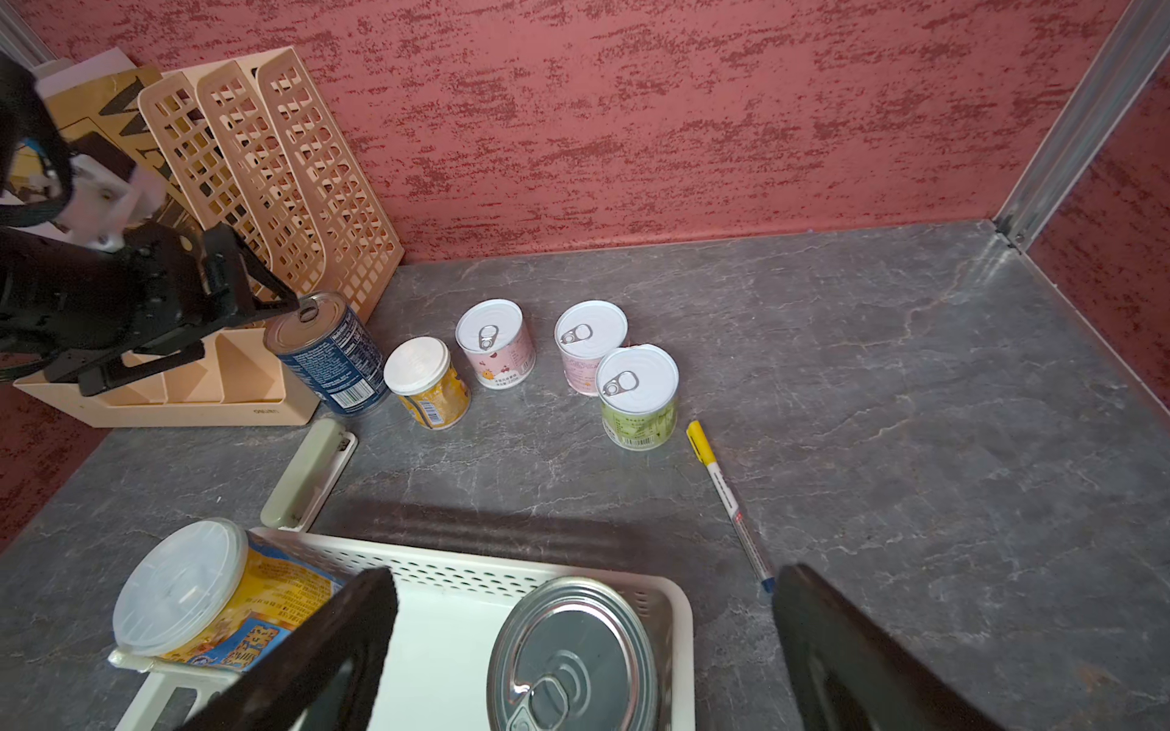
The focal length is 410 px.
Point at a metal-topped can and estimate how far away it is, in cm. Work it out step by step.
Location: (570, 668)
Opposite edges: (491, 653), (652, 653)
Size in pixels = 652 - 491 = 161 px
Physical size ~ 8.4 cm
Distance = focal length * physical size / size in pixels = 410 * 8.4 / 161 = 21.4 cm
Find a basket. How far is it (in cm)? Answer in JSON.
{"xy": [460, 592], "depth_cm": 32.7}
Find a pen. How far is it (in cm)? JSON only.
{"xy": [749, 541], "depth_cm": 32.3}
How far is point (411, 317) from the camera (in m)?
0.581
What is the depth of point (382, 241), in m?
0.633
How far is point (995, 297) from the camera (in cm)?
43.6
